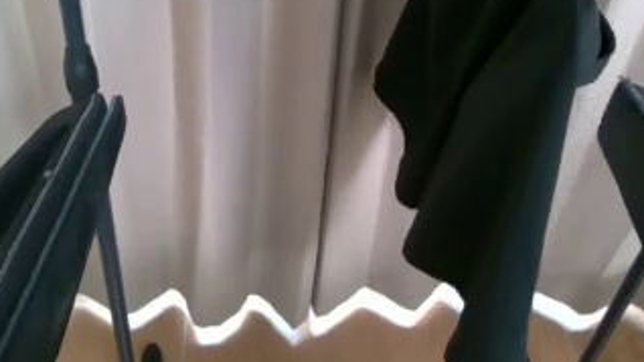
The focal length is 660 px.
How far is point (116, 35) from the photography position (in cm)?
98.9

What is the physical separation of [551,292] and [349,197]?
519 millimetres

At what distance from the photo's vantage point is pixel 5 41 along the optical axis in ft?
3.275

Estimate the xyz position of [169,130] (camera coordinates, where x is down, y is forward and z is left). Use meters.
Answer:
(-0.086, 1.104, 0.258)

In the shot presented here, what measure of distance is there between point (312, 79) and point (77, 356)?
792 millimetres

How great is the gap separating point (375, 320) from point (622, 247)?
0.544m

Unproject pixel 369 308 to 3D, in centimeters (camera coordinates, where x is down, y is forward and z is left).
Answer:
(27.7, 146.0, -10.3)

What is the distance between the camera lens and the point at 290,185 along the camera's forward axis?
3.880 feet

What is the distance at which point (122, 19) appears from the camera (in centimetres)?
97.4

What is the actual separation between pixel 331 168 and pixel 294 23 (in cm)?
29.2

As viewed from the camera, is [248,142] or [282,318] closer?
[248,142]

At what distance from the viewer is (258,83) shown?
1.035 metres

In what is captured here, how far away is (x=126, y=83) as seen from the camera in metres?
1.039

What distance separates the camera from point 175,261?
1336 mm

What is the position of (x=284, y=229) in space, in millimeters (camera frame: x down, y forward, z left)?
(91, 1260, 72)

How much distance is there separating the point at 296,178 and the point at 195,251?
0.876ft

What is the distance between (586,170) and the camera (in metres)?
1.172

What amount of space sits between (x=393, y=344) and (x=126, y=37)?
2.872 feet

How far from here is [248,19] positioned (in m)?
0.963
